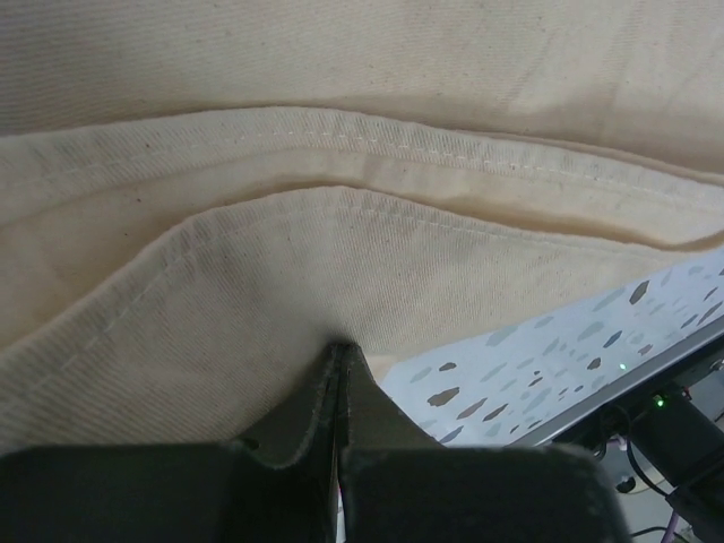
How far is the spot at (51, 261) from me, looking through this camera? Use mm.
Maybe 81 millimetres.
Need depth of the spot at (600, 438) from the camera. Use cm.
The spot at (600, 438) sits about 40.7 centimetres away.
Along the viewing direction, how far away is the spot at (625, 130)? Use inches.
That's 5.9 inches.
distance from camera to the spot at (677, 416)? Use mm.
Roughly 377 millimetres from the viewpoint.
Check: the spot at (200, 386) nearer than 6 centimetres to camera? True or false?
false
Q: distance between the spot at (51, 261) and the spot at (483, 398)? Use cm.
approx 22.0 centimetres
